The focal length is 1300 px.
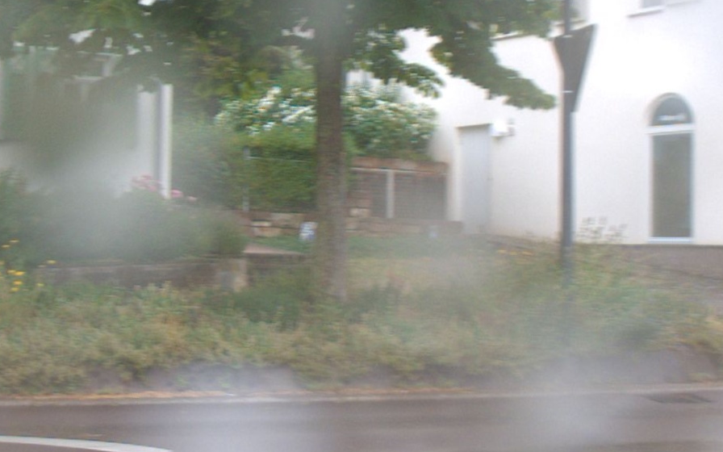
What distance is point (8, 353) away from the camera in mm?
10829

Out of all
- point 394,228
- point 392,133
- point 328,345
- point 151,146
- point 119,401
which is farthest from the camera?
point 392,133

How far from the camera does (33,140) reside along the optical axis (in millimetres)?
18477

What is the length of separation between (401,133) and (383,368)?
15.4 meters

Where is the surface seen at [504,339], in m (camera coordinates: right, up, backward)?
(1.26, -0.95, -11.74)

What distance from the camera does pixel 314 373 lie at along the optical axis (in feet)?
36.4

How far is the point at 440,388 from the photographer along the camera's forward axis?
1130 cm

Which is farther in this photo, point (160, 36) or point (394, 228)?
point (394, 228)

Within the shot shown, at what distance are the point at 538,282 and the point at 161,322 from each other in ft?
11.5

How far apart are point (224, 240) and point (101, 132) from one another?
3.11 meters

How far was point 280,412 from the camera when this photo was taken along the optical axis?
10627 mm

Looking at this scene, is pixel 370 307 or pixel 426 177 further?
pixel 426 177

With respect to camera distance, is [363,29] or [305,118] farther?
[305,118]

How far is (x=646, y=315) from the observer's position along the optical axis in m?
11.8

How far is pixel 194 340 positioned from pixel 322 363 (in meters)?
1.20

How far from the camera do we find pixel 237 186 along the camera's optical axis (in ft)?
74.4

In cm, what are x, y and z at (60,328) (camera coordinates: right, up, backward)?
(-270, -88, -1154)

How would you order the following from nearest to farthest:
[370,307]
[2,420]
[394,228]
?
[2,420], [370,307], [394,228]

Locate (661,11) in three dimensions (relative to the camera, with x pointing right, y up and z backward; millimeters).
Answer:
(5150, 3537, -23084)

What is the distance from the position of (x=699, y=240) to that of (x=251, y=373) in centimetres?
1310

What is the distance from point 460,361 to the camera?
37.1ft

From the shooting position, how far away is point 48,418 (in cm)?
995

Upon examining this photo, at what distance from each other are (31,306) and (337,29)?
392cm
